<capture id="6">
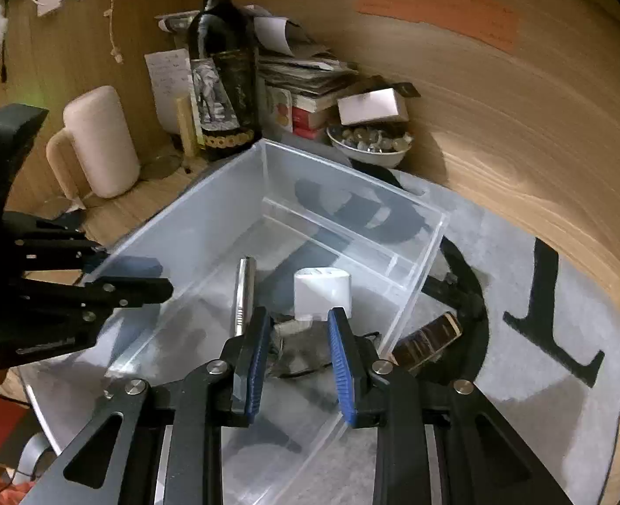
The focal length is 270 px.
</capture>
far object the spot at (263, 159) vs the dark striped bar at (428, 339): spot at (263, 159)
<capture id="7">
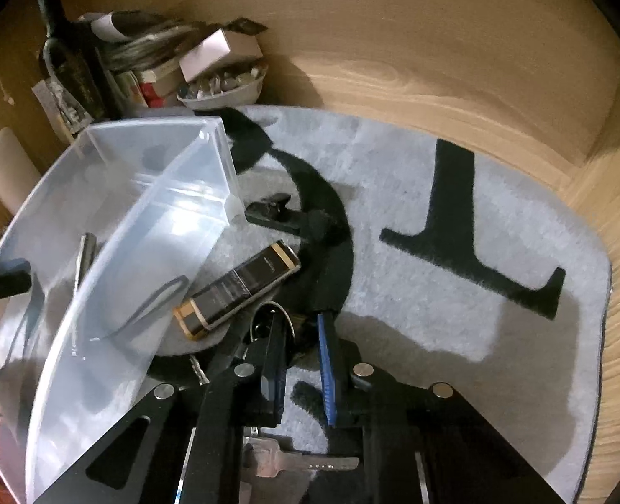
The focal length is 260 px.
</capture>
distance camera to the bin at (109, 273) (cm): 8.3
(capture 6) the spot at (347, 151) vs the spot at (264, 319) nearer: spot at (264, 319)
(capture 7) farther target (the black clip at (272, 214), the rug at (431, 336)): black clip
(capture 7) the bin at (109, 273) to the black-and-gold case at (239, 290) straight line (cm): 7.4
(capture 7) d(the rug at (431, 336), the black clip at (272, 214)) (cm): 12.7
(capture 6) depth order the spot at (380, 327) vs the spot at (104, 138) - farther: spot at (104, 138)
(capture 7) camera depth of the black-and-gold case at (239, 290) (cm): 14.2
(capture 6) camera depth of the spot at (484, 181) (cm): 31.0
